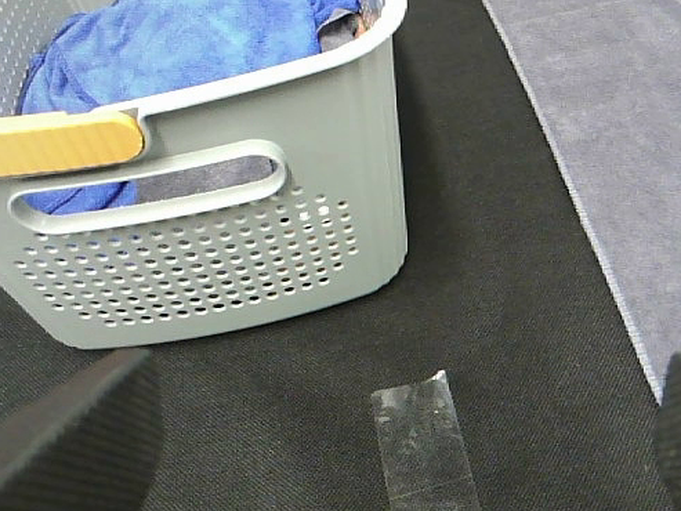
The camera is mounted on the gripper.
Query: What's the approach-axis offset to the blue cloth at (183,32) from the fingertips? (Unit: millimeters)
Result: approx. 353 mm
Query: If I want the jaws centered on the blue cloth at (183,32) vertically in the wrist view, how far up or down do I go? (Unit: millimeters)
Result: 29 mm up
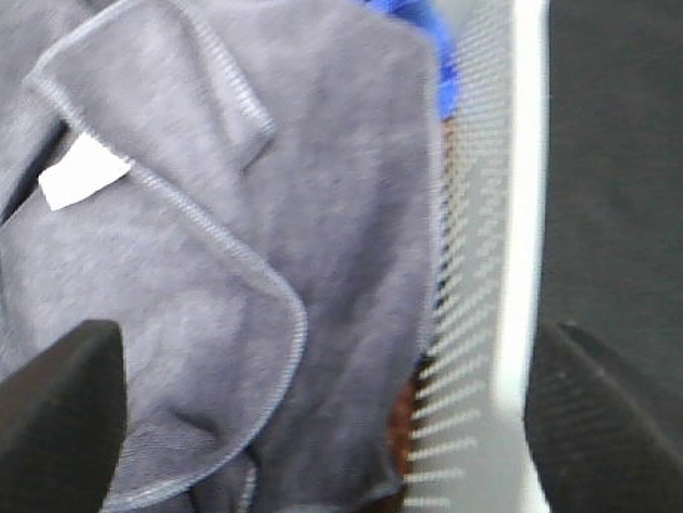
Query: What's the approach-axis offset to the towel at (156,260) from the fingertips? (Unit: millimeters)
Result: approx. 203 mm
